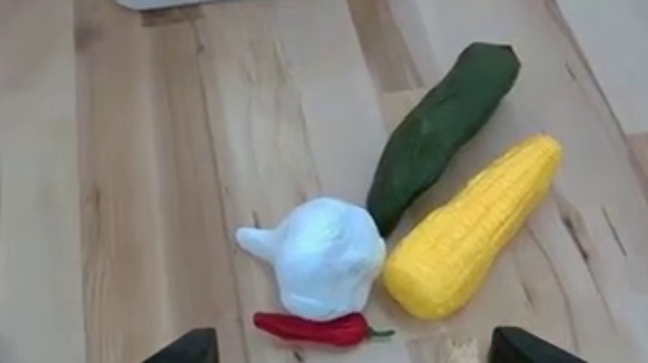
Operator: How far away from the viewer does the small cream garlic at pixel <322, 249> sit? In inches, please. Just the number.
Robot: 10.5
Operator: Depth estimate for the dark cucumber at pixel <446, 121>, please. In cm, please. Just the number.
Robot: 32.0
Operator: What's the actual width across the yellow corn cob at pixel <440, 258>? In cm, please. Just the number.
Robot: 3.3
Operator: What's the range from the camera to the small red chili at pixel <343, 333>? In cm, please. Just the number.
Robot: 29.0
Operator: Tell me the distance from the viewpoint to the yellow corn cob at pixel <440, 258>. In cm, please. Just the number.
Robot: 28.1
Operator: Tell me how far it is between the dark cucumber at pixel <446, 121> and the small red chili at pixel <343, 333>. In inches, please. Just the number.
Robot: 4.8
